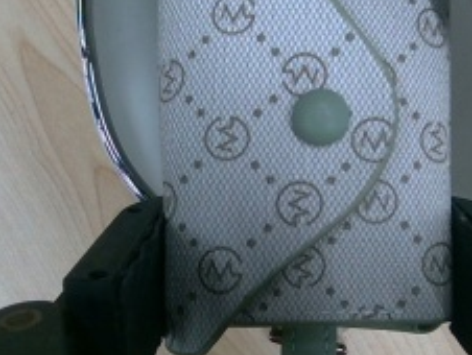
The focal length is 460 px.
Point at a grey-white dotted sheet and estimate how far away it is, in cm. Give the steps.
Location: (308, 234)
Opposite edges: (164, 152), (448, 148)
Apparent size = sqrt((448 - 164)^2 + (152 - 148)^2) = 284 px
Physical size: about 5.3 cm
Distance from the camera = focal length * physical size / apparent size = 460 * 5.3 / 284 = 8.6 cm
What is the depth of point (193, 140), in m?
0.08
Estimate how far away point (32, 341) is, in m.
0.06
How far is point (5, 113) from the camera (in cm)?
18.2
